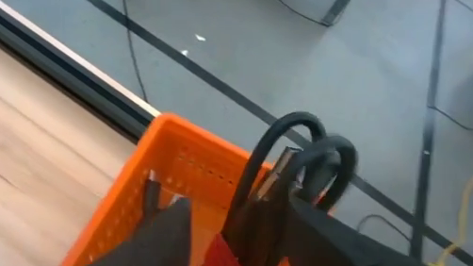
does the orange bin at pixel column 158, row 160 fall within 0.069 m of gripper tips
1) No
2) Yes
Answer: 1) No
